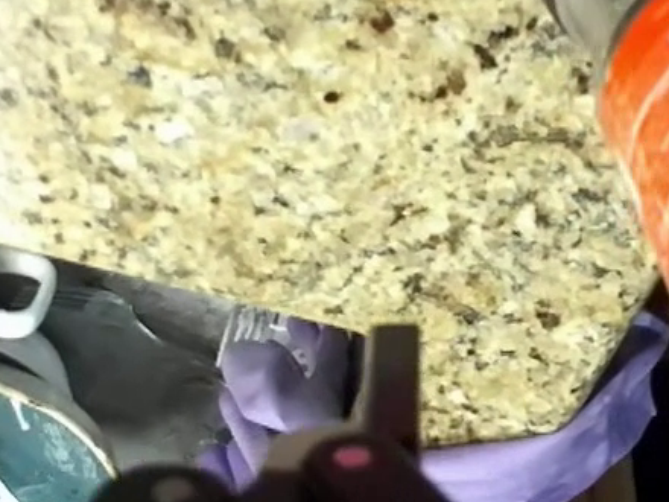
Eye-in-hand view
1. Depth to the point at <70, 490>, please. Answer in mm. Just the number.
719
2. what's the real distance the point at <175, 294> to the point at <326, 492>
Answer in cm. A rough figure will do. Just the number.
58
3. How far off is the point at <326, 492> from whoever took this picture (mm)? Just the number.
116
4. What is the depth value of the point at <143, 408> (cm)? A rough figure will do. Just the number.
74
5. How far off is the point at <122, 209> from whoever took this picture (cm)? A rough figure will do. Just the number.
43
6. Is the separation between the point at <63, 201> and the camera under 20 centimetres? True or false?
false
